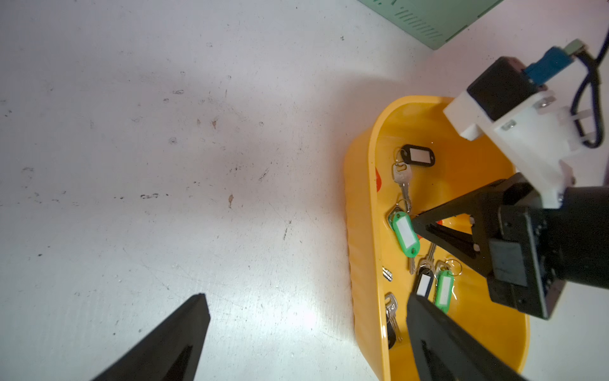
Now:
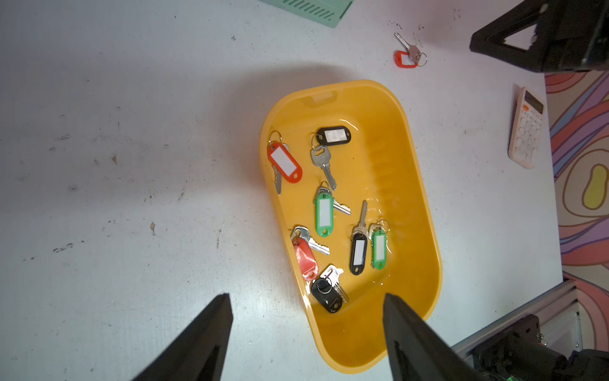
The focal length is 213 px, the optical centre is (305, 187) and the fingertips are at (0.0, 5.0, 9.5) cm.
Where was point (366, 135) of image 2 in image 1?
[452, 163]
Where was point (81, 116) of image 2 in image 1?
[198, 76]
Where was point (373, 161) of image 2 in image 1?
[453, 194]
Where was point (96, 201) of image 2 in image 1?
[189, 159]
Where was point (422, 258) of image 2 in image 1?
[487, 313]
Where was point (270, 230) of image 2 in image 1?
[336, 237]
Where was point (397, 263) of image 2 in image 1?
[461, 312]
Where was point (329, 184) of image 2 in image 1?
[405, 205]
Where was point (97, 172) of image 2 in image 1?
[197, 132]
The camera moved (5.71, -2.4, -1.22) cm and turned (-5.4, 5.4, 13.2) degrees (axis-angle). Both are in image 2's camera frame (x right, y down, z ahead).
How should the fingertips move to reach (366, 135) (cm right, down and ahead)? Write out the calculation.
Same point in image 1: (452, 163)
Lens distortion: small
Corrected for the turn = (452, 163) rotated by (5.4, -5.4, -13.2) degrees = (416, 115)
Parallax in x = 416 - 366 = 50 px
Pixels from centre = 416 - 305 = 111 px
Depth = (focal length × move right - pixels from centre × move ahead) / parallax = (213 × 5.71 - 111 × (-1.22)) / 50 = (1216.23 - (-135.42)) / 50 = 1351.65 / 50 = 27.0 cm
Right of the camera ≈ 7.8 cm
Down from the camera ≈ -6.2 cm
Offset = (right, down, depth) - fingertips = (7.8, -6.2, 27.0) - (0.0, 5.0, 9.5) = (7.8, -11.2, 17.5) cm
Between the fingers? no
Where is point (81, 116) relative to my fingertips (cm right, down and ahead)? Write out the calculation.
Same point in image 1: (198, 76)
Lens distortion: small
Corrected for the turn = (198, 76) rotated by (5.4, -5.4, -13.2) degrees = (137, 75)
Parallax in x = 137 - 81 = 56 px
Pixels from centre = 137 - 305 = -168 px
Depth = (focal length × move right - pixels from centre × move ahead) / parallax = (213 × 5.71 - (-168) × (-1.22)) / 56 = (1216.23 - 204.96) / 56 = 1011.27 / 56 = 18.1 cm
Right of the camera ≈ -19.1 cm
Down from the camera ≈ -5.7 cm
Offset = (right, down, depth) - fingertips = (-19.1, -5.7, 18.1) - (0.0, 5.0, 9.5) = (-19.1, -10.7, 8.6) cm
Between the fingers? no
